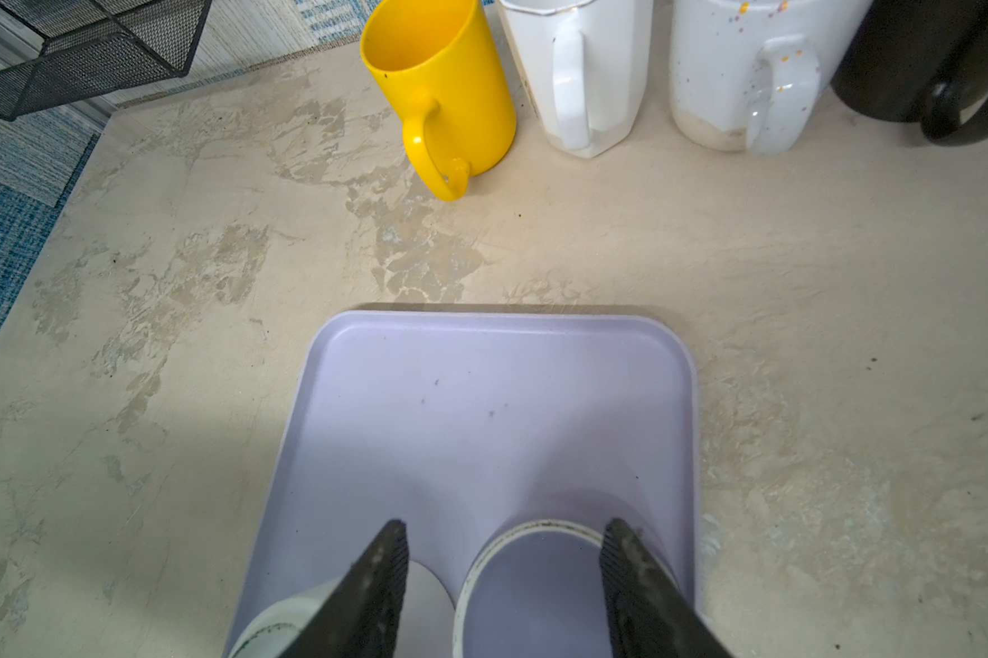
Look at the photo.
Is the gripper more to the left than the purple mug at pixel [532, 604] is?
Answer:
Yes
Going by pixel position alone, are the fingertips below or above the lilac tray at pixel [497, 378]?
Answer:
Below
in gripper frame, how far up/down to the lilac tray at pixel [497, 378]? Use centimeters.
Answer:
5.0 down
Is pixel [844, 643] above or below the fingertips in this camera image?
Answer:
Below
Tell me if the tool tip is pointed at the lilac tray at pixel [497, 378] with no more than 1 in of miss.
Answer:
No
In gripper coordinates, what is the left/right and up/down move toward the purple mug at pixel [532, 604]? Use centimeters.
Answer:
1.1 right, 5.1 down
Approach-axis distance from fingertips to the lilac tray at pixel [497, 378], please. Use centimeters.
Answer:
14.6
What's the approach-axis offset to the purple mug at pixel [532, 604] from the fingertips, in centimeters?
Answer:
1.5
